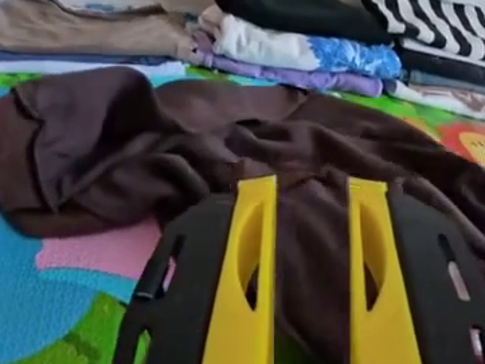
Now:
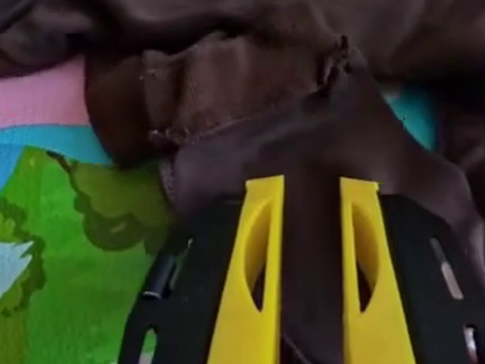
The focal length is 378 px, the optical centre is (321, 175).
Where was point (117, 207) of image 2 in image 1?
out of view
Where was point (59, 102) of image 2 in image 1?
[133, 259]
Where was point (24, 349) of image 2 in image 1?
out of view
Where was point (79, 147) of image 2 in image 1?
hidden
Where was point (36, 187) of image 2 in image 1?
[110, 332]
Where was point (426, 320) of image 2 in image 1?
on the gripper
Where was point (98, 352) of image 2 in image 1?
out of view
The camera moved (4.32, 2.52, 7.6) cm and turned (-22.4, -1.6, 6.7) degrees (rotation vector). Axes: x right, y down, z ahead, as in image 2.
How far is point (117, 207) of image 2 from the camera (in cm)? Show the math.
In image 1: out of view, so can't triangulate
Depth ≈ 21.9 cm
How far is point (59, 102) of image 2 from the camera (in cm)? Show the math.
In image 1: (133, 259)
Lens distortion: too large to triangulate
Depth ≈ 25.1 cm
